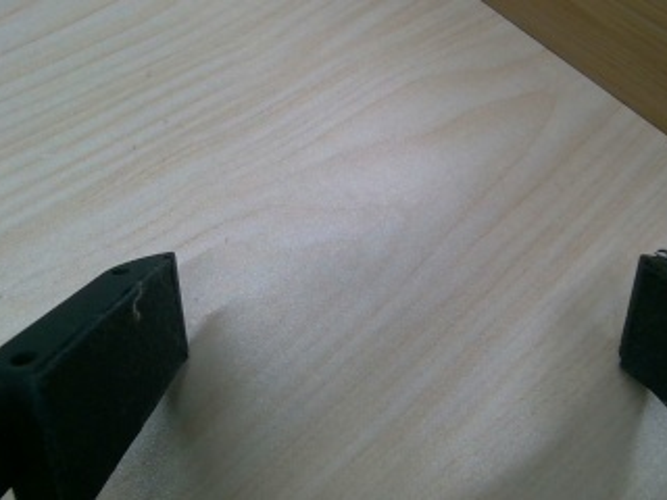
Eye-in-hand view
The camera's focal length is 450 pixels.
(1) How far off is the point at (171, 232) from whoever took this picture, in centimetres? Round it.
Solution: 11
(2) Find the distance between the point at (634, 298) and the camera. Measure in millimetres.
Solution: 79
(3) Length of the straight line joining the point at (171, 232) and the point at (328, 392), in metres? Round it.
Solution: 0.05
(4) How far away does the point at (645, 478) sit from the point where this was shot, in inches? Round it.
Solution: 3
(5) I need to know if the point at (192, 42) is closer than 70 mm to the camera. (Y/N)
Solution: N
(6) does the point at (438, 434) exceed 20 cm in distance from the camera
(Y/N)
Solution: N
